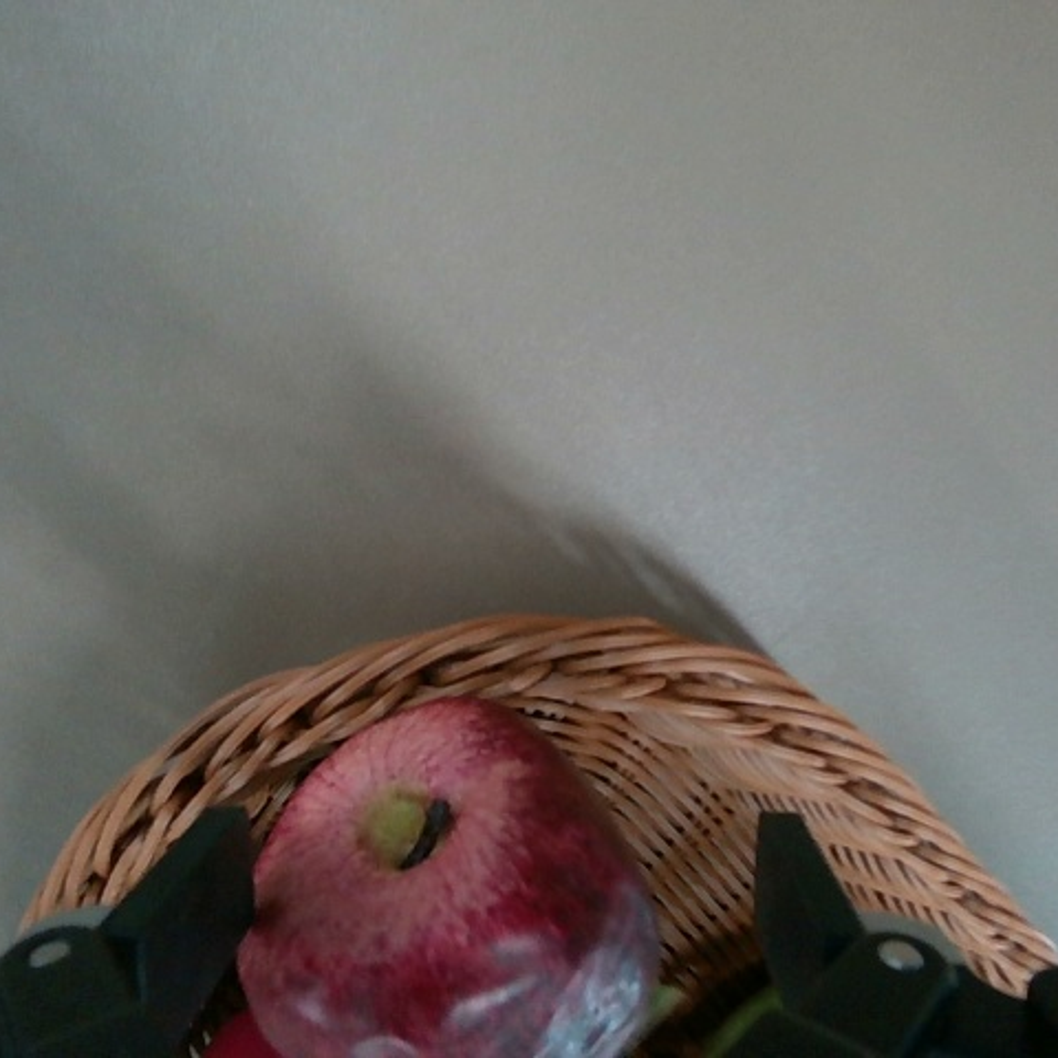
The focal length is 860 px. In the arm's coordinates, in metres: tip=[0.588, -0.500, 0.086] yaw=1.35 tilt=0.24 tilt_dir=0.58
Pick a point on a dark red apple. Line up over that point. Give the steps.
Dark red apple: pixel (441, 904)
Going straight down, the gripper lands at: (504, 861)
Error right in the image: about -0.012 m
Error up in the image: about 0.005 m, after correcting for the viewing angle (in raw pixels, the point is below the landing spot)
Image right, in the arm's axes = (cos(yaw), sin(yaw)) = (cos(1.35), sin(1.35)) = (0.219, 0.976)
Image up, in the arm's axes = (-sin(yaw), cos(yaw)) = (-0.976, 0.219)
Move = error right * image right + error up * image up = -0.012 * (0.219, 0.976) + 0.005 * (-0.976, 0.219) = (-0.008, -0.011) m
Goal = tip + move = (0.588, -0.500) + (-0.008, -0.011) = (0.580, -0.511) m
Distance to move = sqrt((-0.008)^2 + (-0.011)^2) = 0.014 m
Lined up before moving (within 0.02 m)? 0.014 < 0.02, so yes
